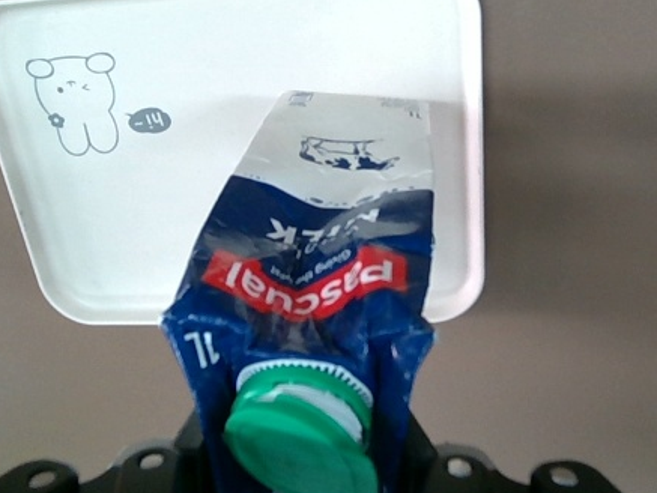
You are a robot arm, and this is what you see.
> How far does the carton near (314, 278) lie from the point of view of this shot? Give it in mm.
143mm
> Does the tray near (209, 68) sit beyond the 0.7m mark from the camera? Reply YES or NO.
NO
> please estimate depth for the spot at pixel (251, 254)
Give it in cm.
14.8cm
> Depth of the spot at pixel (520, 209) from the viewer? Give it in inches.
13.8in
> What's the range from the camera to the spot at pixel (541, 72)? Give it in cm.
31.4cm
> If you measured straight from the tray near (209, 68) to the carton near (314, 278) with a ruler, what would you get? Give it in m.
0.241m
